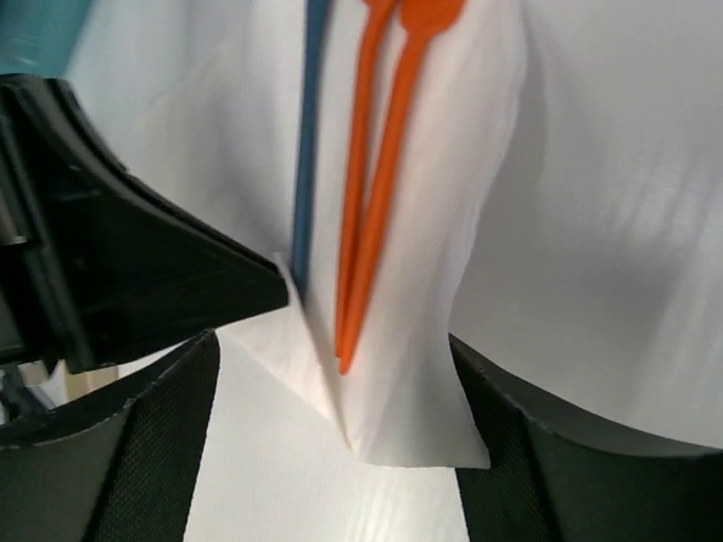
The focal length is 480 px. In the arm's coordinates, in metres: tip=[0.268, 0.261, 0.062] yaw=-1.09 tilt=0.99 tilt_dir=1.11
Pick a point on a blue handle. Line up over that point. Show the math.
Blue handle: pixel (304, 146)
Where the gripper would land: (404, 323)
Error right in the picture ≈ -0.045 m
Error up in the picture ≈ 0.069 m
Picture right, in the arm's axes = (cos(yaw), sin(yaw)) = (cos(-1.09), sin(-1.09)) = (0.462, -0.887)
Picture up, in the arm's axes = (-sin(yaw), cos(yaw)) = (0.887, 0.462)
Move = error right × picture right + error up × picture up = -0.045 × (0.462, -0.887) + 0.069 × (0.887, 0.462) = (0.040, 0.072) m
New position = tip + move = (0.268, 0.261) + (0.040, 0.072) = (0.308, 0.333) m
Distance to move = √(0.040² + 0.072²) = 0.082 m
Lined up before moving (within 0.02 m)? 0.082 ≥ 0.02, so no
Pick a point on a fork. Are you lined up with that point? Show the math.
Fork: pixel (429, 16)
Where the gripper would land: (404, 323)
Error right in the picture ≈ 0.012 m
Error up in the picture ≈ 0.105 m
Picture right, in the arm's axes = (cos(yaw), sin(yaw)) = (cos(-1.09), sin(-1.09)) = (0.462, -0.887)
Picture up, in the arm's axes = (-sin(yaw), cos(yaw)) = (0.887, 0.462)
Move = error right × picture right + error up × picture up = 0.012 × (0.462, -0.887) + 0.105 × (0.887, 0.462) = (0.099, 0.038) m
New position = tip + move = (0.268, 0.261) + (0.099, 0.038) = (0.367, 0.299) m
Distance to move = √(0.099² + 0.038²) = 0.106 m
Lined up (within 0.02 m)? 0.106 ≥ 0.02, so no
